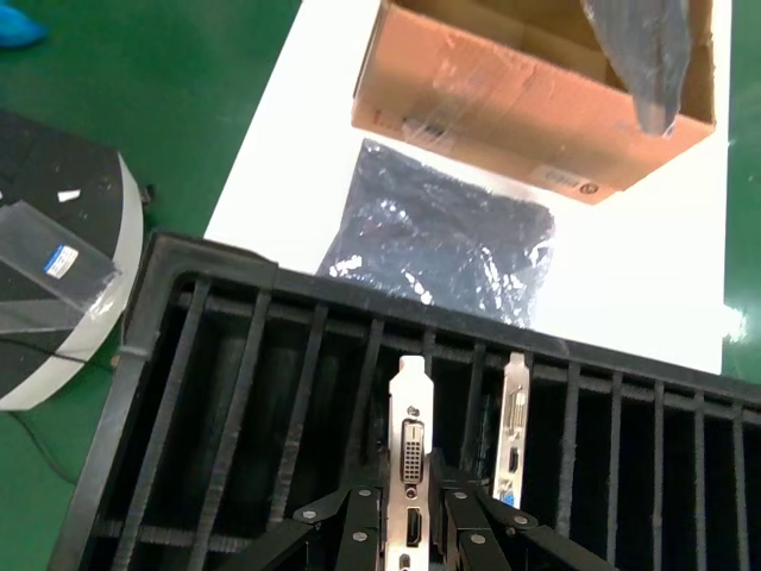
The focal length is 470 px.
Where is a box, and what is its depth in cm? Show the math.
Pixel: (503, 86)
Edges: (354, 101), (712, 101)
Size in pixels = 712 - 354 = 358 px
Real size: about 33.1 cm
Distance = focal length * real size / size in pixels = 470 * 33.1 / 358 = 43.5 cm
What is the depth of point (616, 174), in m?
0.484
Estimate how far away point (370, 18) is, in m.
0.546
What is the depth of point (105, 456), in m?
0.233
